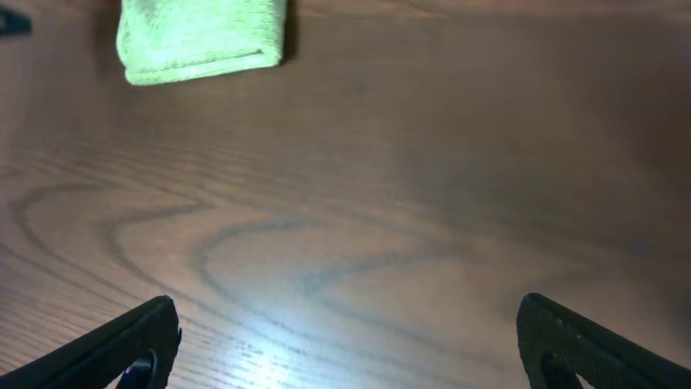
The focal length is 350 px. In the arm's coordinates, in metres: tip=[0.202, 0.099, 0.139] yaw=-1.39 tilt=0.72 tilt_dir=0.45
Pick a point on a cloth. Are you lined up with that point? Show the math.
Cloth: pixel (188, 39)
Spot straight below the gripper: (394, 299)
Error right in the picture ≈ -0.159 m
Error up in the picture ≈ 0.205 m
Picture right, in the arm's axes = (cos(yaw), sin(yaw)) = (cos(-1.39), sin(-1.39)) = (0.180, -0.984)
Picture up, in the arm's axes = (-sin(yaw), cos(yaw)) = (0.984, 0.180)
Move = error right × picture right + error up × picture up = -0.159 × (0.180, -0.984) + 0.205 × (0.984, 0.180) = (0.173, 0.193) m
New position = tip + move = (0.202, 0.099) + (0.173, 0.193) = (0.375, 0.292) m
Length of the move = √(0.173² + 0.193²) = 0.259 m
Lined up (within 0.02 m)? 0.259 ≥ 0.02, so no
